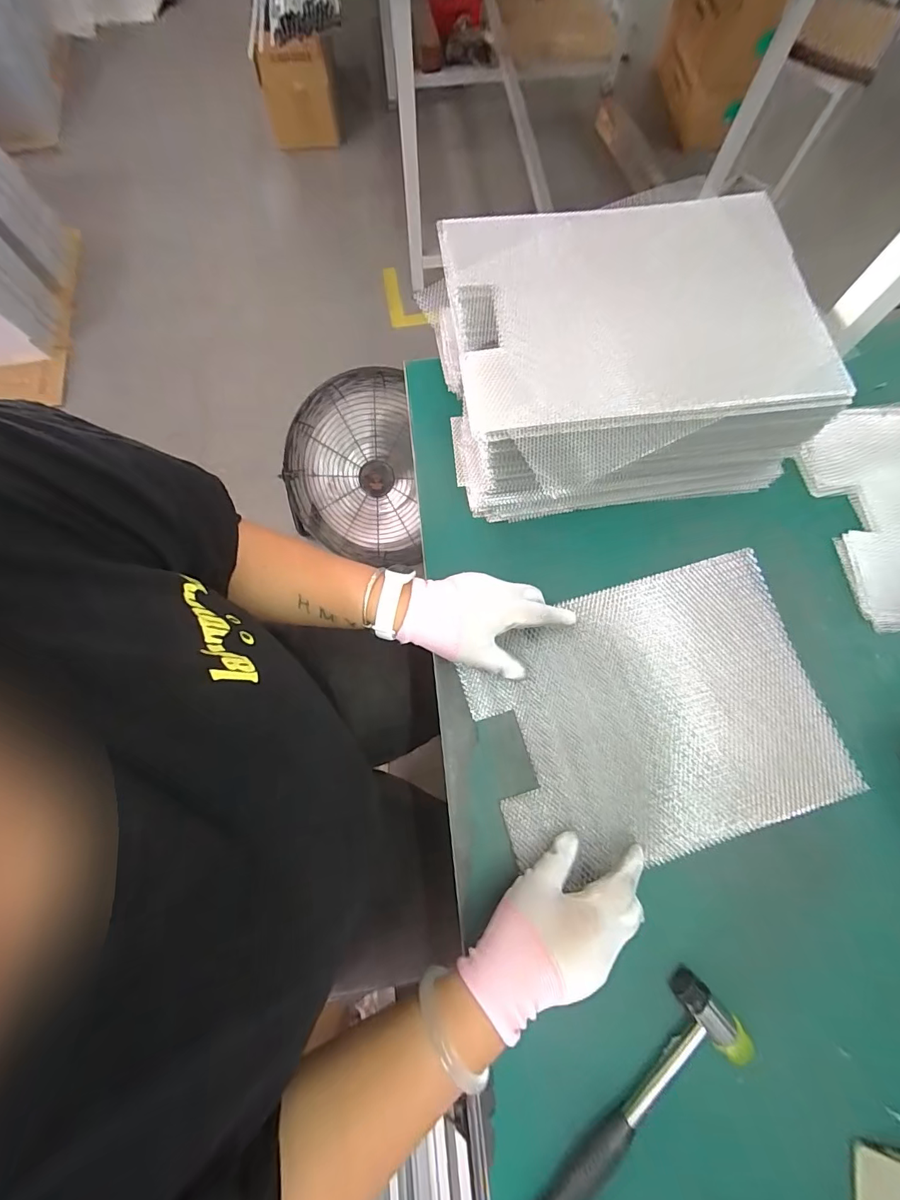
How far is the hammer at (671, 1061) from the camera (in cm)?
34.7
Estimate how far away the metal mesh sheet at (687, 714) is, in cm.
43.1
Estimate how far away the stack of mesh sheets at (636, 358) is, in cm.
47.4
